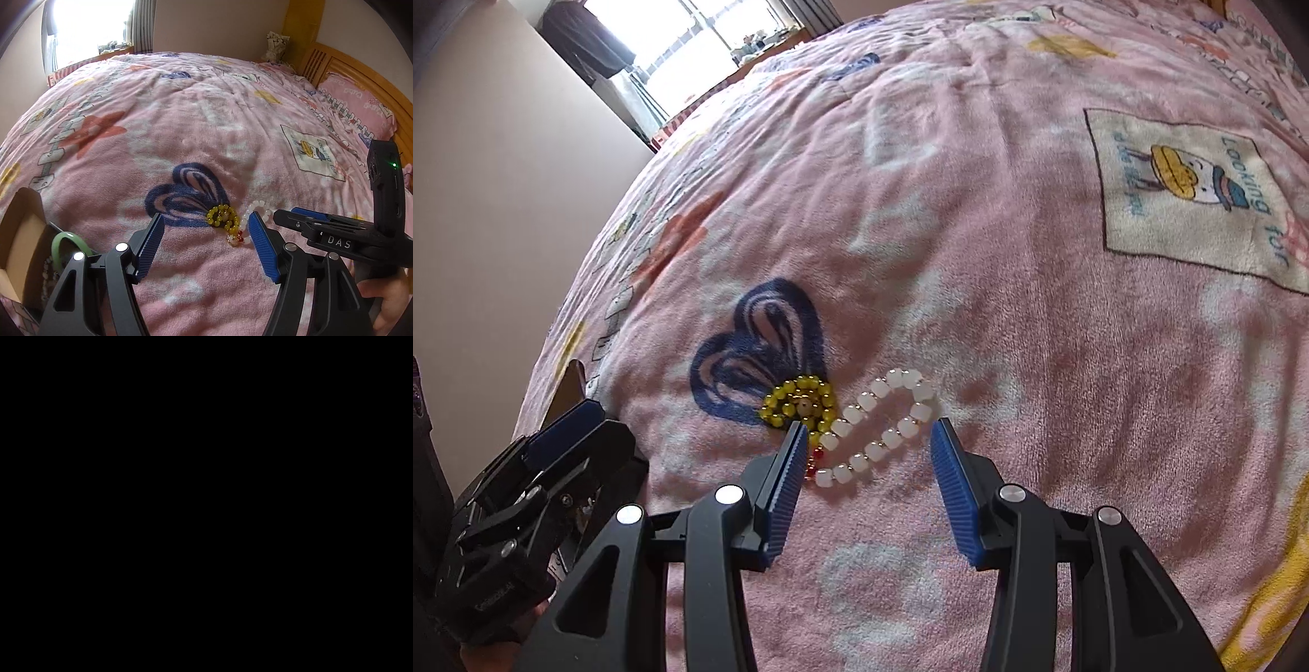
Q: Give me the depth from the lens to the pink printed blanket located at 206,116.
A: 35.5 cm
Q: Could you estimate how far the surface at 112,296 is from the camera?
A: 4.1 cm
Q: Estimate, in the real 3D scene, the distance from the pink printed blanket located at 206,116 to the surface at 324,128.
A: 44.6 cm
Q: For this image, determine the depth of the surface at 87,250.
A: 11.5 cm
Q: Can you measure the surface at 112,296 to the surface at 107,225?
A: 16.2 cm
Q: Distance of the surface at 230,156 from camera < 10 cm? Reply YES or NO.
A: NO
